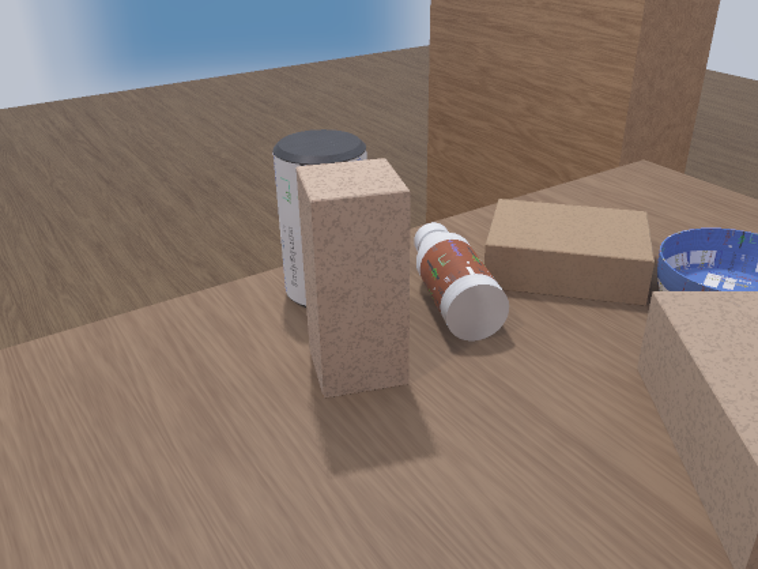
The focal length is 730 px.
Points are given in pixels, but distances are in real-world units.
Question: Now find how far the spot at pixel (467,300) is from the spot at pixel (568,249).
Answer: 10.5 cm

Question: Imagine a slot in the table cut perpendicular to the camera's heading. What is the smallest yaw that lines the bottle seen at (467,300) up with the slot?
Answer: 78°

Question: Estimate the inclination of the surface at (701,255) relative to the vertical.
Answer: 13°

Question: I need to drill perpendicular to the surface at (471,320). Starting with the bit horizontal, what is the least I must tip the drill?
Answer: 0°

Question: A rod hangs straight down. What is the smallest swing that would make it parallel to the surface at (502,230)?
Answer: 90°

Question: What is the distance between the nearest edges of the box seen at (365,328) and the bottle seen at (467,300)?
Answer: 3.7 cm

